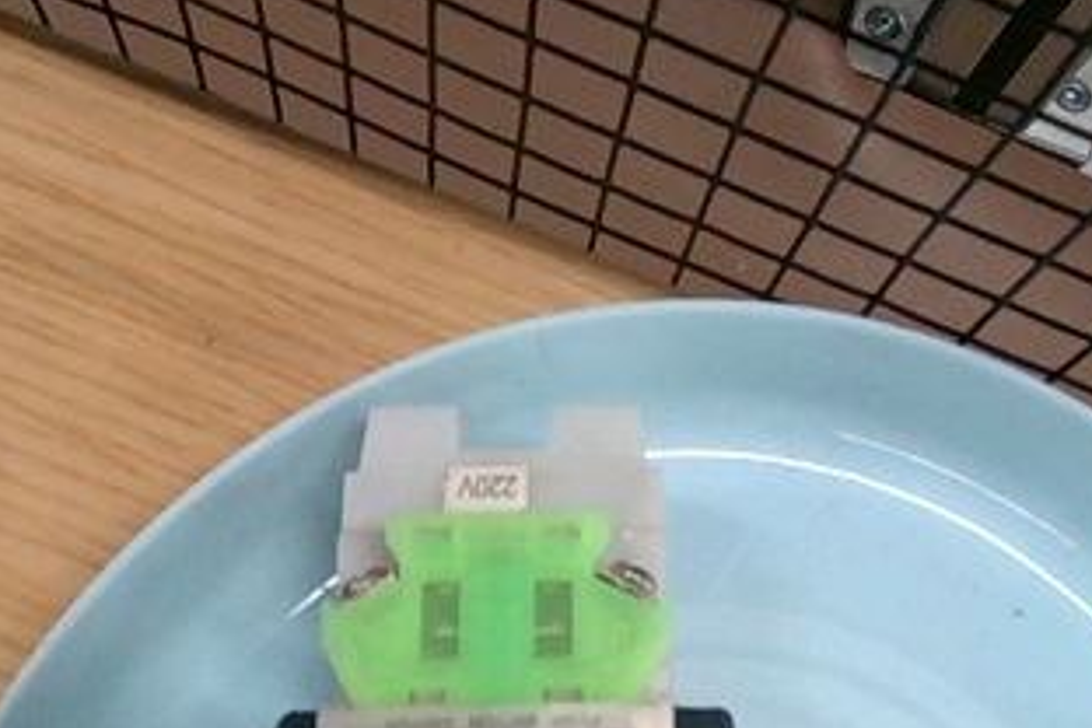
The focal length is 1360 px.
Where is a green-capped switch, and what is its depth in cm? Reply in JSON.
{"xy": [498, 614], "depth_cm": 14.2}
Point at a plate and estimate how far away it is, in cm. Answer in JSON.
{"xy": [1006, 656], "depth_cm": 17.7}
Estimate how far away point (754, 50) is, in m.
0.40
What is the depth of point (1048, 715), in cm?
17.5
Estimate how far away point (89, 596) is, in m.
0.15
